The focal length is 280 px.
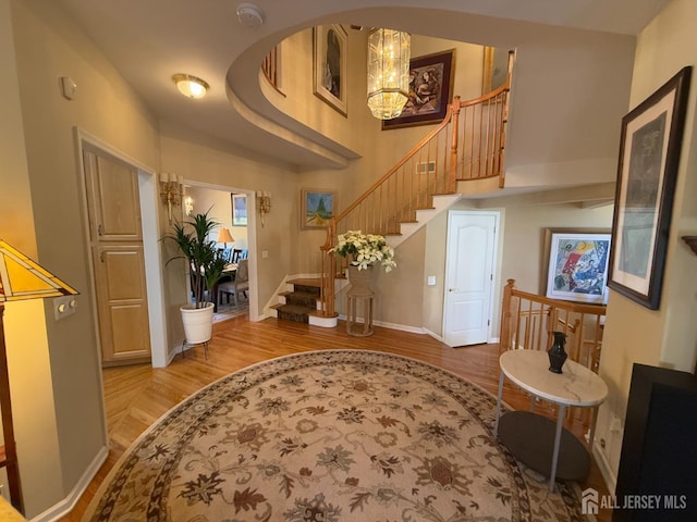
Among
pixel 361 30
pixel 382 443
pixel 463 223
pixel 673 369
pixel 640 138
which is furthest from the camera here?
pixel 361 30

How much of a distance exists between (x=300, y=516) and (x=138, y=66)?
3.37 m

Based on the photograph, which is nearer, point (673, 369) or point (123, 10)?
point (673, 369)

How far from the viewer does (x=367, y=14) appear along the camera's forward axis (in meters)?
1.84

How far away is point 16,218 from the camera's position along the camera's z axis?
139cm

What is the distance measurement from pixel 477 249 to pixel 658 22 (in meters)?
3.20

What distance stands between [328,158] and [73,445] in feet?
15.3

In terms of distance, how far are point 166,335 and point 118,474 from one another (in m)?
1.66

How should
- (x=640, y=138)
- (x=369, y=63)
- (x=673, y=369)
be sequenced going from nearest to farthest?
(x=673, y=369)
(x=640, y=138)
(x=369, y=63)

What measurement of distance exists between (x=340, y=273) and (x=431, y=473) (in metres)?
3.58

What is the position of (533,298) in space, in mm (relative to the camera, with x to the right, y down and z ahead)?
(1807, 368, 2732)

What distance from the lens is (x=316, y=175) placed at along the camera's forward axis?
18.7 ft

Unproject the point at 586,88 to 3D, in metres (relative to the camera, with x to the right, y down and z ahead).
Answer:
(1.96, -1.42, 2.30)

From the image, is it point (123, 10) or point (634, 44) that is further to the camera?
point (634, 44)

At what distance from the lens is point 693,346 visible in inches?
53.1

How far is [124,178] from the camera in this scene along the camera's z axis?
123 inches

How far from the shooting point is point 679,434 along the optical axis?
1181 millimetres

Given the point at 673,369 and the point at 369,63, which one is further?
the point at 369,63

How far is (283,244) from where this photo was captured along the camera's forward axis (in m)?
5.58

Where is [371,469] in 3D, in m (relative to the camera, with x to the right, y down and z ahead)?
(0.16, 1.41, 1.88)

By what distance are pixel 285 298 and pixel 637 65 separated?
5073mm

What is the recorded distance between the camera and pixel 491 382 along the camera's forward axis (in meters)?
3.06

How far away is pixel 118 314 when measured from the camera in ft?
10.5
